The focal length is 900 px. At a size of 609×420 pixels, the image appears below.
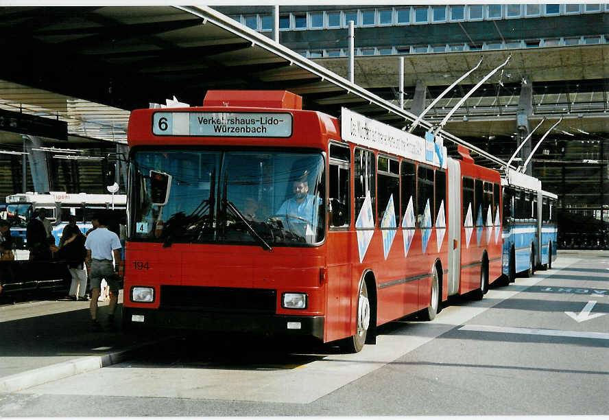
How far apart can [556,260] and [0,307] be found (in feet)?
106

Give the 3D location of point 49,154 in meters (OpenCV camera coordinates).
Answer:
(-13.24, -2.87, 46.69)

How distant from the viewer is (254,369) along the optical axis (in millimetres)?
9578

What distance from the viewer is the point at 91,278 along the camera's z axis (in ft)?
41.5

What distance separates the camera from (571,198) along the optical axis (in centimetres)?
6059

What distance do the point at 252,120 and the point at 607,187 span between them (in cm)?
5323

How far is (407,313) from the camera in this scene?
43.3 feet

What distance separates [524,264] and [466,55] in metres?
22.5

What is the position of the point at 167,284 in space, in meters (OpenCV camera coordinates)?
(-1.46, 0.79, 9.57)

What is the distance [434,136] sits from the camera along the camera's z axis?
1545cm

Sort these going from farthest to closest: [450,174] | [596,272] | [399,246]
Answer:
[596,272] → [450,174] → [399,246]

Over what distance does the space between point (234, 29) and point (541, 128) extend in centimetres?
4220

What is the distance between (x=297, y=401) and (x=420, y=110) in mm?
44037

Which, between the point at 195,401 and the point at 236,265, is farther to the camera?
the point at 236,265

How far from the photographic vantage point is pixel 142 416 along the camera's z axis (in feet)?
22.9

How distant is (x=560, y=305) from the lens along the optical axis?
59.7ft

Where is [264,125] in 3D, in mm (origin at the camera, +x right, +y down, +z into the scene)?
(-425, -891, 9523)

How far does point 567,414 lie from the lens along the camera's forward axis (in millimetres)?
7242

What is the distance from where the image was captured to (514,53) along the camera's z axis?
1816 inches

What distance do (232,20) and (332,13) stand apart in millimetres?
43112

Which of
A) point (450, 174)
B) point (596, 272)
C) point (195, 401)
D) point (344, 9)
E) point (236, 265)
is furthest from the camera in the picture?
point (344, 9)

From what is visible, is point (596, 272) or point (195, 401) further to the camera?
point (596, 272)

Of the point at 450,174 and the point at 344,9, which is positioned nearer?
the point at 450,174
